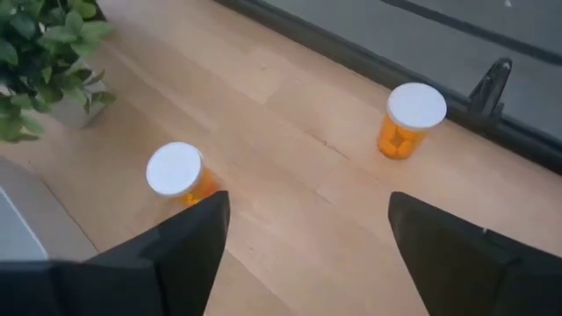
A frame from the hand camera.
How much more must the gripper move forward for its fingers to be level with the white cap seen at (174, 167)? Measure in inches. -> 5
Which way must you shift to be aligned with the white cap seen at (174, 167): left or right? -> left
